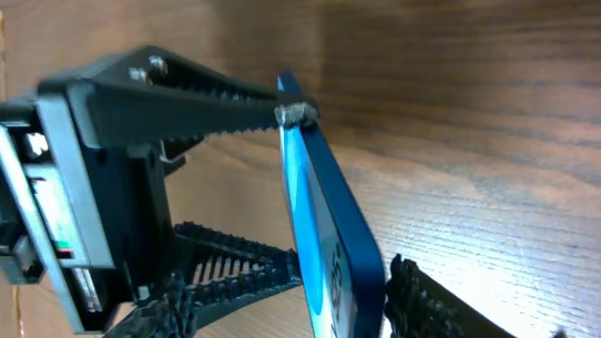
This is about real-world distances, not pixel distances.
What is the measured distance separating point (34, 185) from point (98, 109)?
3.5 centimetres

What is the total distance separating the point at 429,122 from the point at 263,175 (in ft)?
0.437

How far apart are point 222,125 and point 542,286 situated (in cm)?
18.5

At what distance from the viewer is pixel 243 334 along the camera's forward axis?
0.319 m

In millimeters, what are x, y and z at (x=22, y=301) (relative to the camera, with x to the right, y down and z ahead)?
(-531, 255, 647)

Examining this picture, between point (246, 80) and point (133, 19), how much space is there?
0.589 ft

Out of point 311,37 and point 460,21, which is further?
point 311,37

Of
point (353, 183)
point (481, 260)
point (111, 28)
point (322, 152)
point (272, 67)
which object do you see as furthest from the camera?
point (111, 28)

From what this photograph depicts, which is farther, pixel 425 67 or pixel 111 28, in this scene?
pixel 111 28

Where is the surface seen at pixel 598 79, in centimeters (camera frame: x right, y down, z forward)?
(13.8, -4.2, 17.6)

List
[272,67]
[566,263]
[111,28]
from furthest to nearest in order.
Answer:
[111,28]
[272,67]
[566,263]

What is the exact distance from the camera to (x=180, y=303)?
0.305 feet

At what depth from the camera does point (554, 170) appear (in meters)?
0.187

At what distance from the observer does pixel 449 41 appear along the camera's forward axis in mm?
209

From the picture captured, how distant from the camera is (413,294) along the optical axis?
0.265ft

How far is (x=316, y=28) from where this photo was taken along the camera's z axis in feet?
0.838

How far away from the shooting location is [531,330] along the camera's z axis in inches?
7.77

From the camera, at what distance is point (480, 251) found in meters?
0.208

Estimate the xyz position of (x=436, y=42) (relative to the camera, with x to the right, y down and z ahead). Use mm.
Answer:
(78, -73, 213)

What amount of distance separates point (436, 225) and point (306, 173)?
0.433 ft

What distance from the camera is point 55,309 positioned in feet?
1.835

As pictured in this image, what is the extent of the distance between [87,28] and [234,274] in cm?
42.0

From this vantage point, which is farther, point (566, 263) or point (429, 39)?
point (429, 39)
